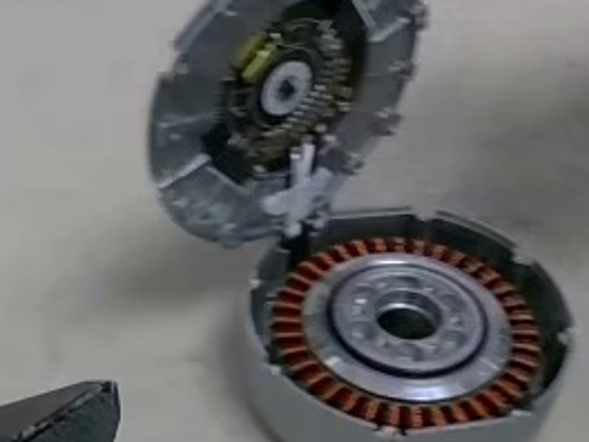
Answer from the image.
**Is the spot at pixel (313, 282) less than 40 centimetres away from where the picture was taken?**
Yes

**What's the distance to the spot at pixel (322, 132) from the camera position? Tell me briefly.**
Relative to the camera, the spot at pixel (322, 132) sits at a depth of 24.4 centimetres.

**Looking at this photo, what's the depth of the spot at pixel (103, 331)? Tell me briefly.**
The spot at pixel (103, 331) is at a depth of 26.6 centimetres.

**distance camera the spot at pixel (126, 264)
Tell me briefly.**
The camera is separated from the spot at pixel (126, 264) by 28.9 centimetres.

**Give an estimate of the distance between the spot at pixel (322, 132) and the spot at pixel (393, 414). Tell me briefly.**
Straight-line distance, the spot at pixel (322, 132) to the spot at pixel (393, 414): 7.9 centimetres.

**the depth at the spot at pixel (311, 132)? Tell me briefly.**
The spot at pixel (311, 132) sits 24.2 centimetres from the camera.

